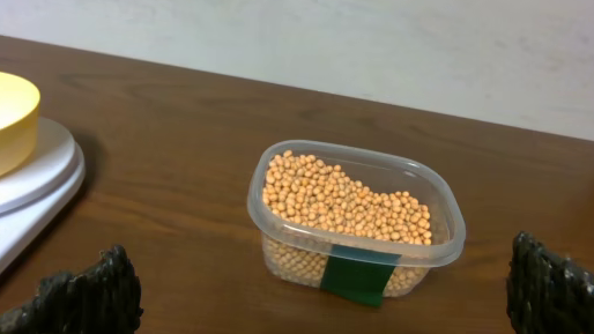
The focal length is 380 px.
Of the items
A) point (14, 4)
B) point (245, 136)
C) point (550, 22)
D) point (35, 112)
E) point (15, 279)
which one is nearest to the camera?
point (15, 279)

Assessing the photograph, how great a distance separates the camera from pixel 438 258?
24.2 cm

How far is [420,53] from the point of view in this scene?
0.566 meters

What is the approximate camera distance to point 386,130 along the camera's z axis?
0.536 metres

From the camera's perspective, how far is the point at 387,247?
0.792 feet

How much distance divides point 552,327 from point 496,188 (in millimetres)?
417

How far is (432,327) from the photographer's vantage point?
28.0cm

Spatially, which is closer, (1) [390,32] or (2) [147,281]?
(2) [147,281]

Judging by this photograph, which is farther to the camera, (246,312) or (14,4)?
(14,4)

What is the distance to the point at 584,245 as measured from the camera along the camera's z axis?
15.19 inches

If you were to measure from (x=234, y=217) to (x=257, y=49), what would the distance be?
1.075 ft

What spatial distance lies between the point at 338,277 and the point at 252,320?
2.60 inches

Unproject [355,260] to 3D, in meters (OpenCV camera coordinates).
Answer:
(0.038, 0.060, 0.243)

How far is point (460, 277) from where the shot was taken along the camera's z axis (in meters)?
0.324

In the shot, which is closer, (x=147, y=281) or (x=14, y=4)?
(x=147, y=281)

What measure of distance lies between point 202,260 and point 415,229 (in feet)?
0.555

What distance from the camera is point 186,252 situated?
30.5 centimetres

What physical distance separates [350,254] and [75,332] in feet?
0.606

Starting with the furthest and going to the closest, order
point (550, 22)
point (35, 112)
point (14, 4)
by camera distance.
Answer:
point (14, 4) → point (550, 22) → point (35, 112)

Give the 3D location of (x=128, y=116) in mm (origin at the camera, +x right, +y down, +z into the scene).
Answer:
(-202, -62, 458)

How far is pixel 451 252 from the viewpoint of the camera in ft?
0.804

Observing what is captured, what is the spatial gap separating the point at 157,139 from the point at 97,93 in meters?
0.139

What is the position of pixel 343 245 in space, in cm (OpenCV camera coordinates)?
(3.0, 5.0, 24.0)
